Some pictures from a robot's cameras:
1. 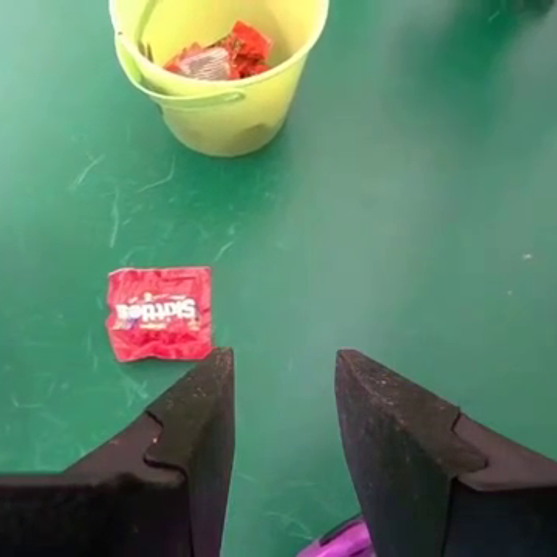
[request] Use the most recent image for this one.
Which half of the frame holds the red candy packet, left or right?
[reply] left
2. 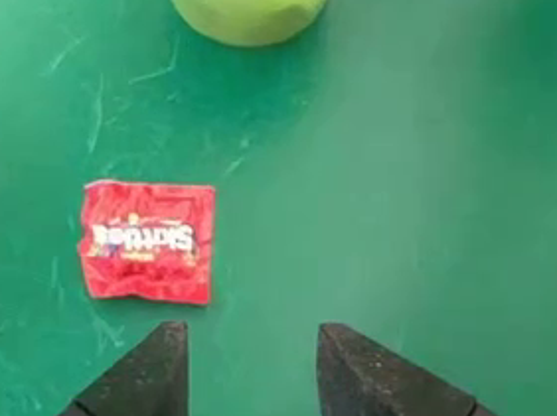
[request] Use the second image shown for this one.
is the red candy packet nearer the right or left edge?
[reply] left
